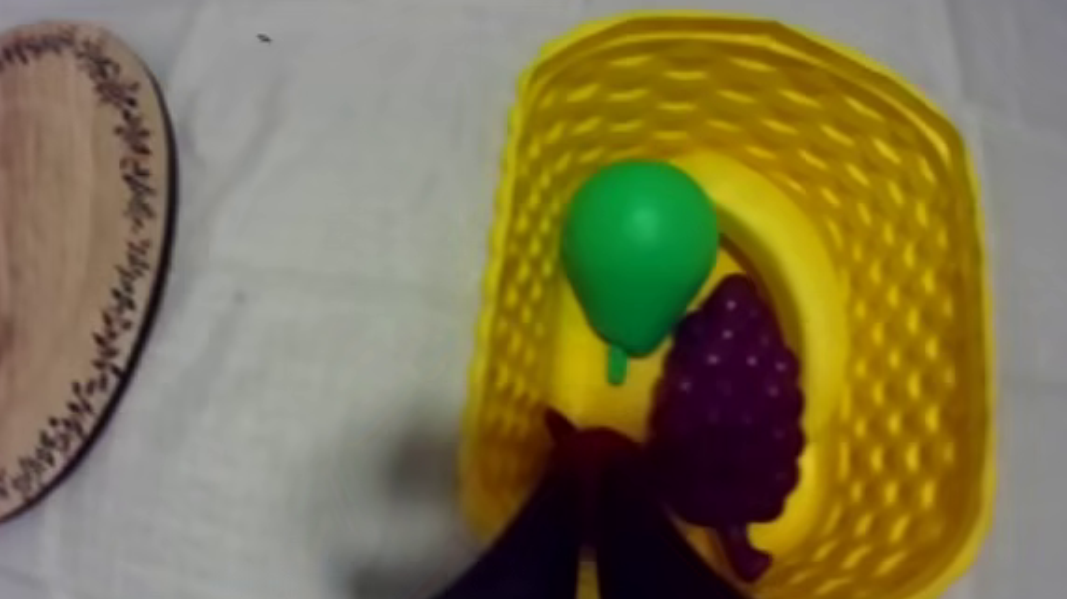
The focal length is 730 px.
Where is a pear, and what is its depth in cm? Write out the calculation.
Location: (638, 245)
Edges: (610, 166), (674, 326)
Size in the image = √((674 - 610)² + (326 - 166)²) = 172 px
Real size ≈ 6.9 cm
Distance from the camera = focal length · real size / size in the image = 730 · 6.9 / 172 = 29.3 cm
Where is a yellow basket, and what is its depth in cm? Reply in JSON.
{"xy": [901, 208], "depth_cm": 29.4}
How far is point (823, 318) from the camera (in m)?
0.309
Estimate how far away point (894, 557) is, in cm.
24.1
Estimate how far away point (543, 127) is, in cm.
25.5
